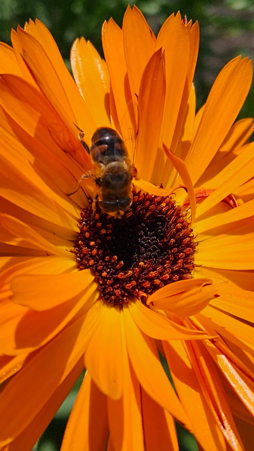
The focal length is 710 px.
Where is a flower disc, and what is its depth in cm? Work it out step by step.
Location: (136, 248)
Edges: (77, 263), (192, 233)
Span in pixels = sqrt((192 - 77)^2 + (263 - 233)^2) = 119 px
Actual span ≈ 2.0 cm
Distance from the camera = focal length * actual span / span in pixels = 710 * 2.0 / 119 = 11.9 cm
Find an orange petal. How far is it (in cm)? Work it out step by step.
Location: (119, 79)
Edges: (109, 20), (131, 159)
Span in pixels = sqrt((131 - 109)^2 + (159 - 20)^2) = 141 px
Actual span ≈ 2.2 cm
Distance from the camera = focal length * actual span / span in pixels = 710 * 2.2 / 141 = 11.1 cm
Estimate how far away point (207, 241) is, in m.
0.12
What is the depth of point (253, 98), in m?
0.14
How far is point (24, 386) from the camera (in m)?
0.09
